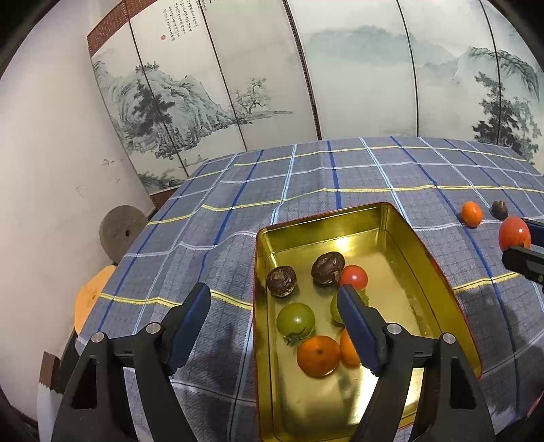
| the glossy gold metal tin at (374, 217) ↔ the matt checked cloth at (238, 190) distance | 306 mm |
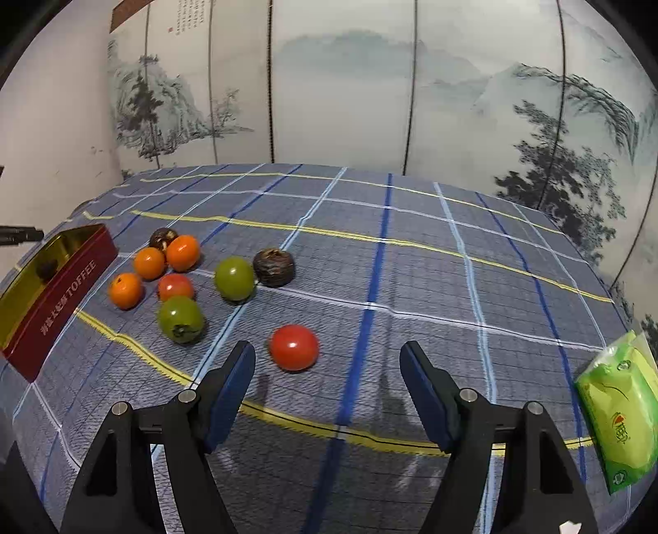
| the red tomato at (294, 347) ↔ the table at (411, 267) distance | 161 mm |
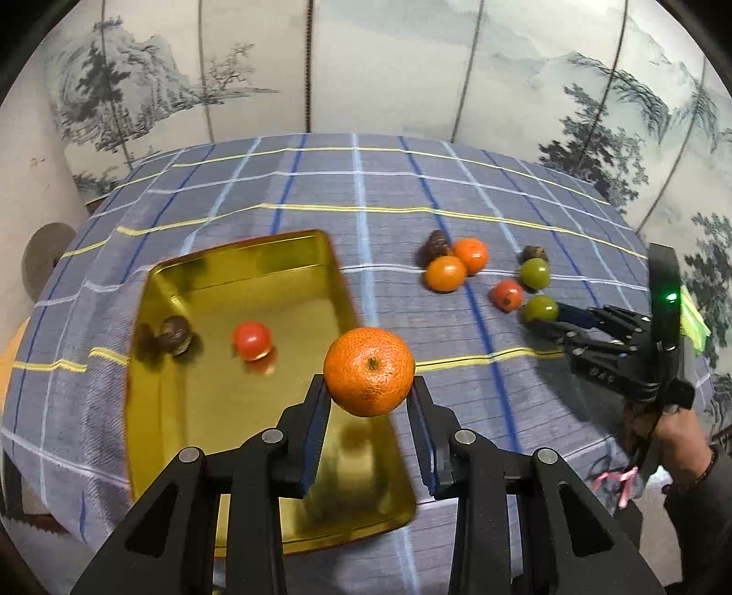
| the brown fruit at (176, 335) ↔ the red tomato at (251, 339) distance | 73 mm |
